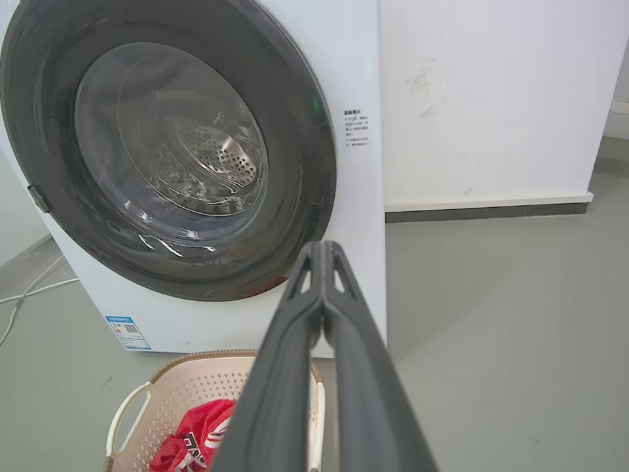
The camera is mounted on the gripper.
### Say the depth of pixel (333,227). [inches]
Looks like 19.7 inches.

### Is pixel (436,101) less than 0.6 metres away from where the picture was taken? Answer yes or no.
No

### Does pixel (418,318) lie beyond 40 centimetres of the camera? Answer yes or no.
Yes

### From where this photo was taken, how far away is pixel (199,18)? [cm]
The camera is 34.4 centimetres from pixel (199,18).

